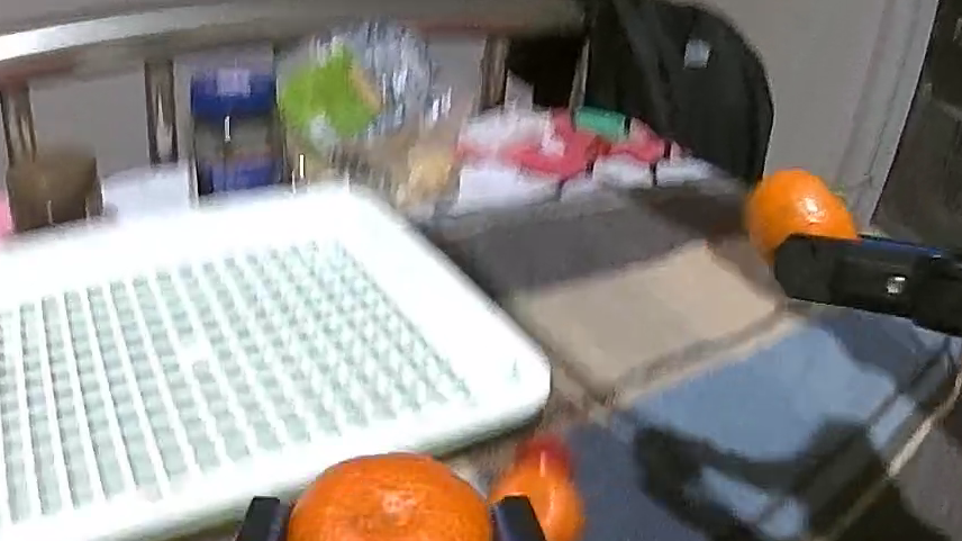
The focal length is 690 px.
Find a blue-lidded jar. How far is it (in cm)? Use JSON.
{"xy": [237, 150], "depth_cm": 46.4}
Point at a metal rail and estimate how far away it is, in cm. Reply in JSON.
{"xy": [150, 38], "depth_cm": 57.6}
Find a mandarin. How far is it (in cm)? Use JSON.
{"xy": [387, 540], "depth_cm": 10.1}
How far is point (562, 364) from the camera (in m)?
0.41
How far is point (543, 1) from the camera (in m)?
0.76
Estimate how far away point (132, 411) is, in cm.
33.8
